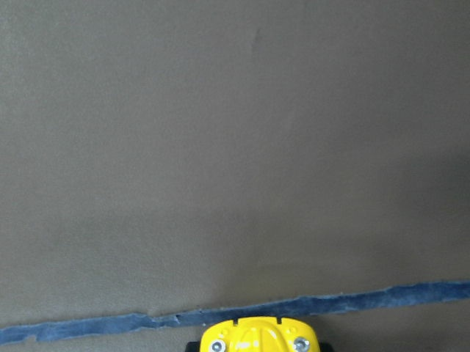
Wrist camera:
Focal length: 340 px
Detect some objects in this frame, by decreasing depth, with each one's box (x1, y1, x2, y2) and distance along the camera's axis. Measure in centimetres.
1. blue tape strip: [0, 281, 470, 345]; 13.9 cm
2. yellow toy car: [186, 317, 333, 352]; 13.1 cm

